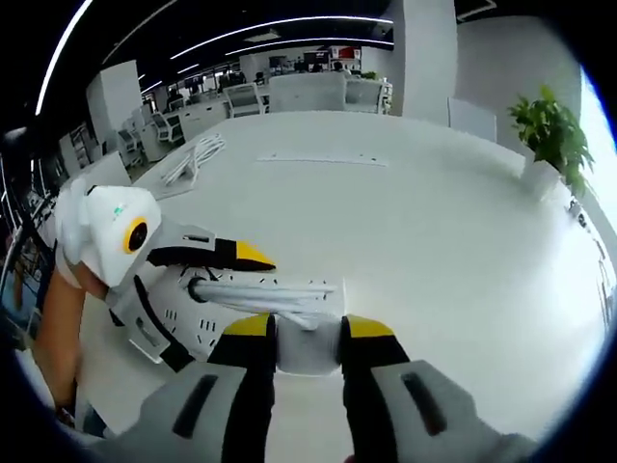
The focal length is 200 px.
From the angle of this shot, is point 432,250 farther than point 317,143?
No

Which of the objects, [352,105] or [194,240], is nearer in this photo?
[194,240]

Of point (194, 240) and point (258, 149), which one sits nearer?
point (194, 240)

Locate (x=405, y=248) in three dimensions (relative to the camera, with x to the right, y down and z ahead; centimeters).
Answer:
(12.4, 2.2, 23.6)

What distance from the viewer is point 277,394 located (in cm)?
12.9

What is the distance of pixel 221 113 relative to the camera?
212.3cm

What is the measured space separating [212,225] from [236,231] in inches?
1.89

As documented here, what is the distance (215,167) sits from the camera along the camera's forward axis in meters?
0.448

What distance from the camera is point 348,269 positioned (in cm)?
22.1

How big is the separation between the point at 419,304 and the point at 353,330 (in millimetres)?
133

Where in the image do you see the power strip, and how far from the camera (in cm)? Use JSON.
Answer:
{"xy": [187, 318], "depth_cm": 15.5}

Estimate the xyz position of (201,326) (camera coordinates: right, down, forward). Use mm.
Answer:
(-95, 86, 152)

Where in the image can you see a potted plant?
(549, 130)

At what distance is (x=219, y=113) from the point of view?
2.122 meters

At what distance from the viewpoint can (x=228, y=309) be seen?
169mm

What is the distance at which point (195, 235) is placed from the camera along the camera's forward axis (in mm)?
182

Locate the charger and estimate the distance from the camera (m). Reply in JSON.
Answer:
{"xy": [308, 352], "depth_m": 0.094}

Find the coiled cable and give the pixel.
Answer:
(266, 292)

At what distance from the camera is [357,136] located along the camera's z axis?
542 millimetres

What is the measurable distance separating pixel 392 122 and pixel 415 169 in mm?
441

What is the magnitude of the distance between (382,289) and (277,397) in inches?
5.82
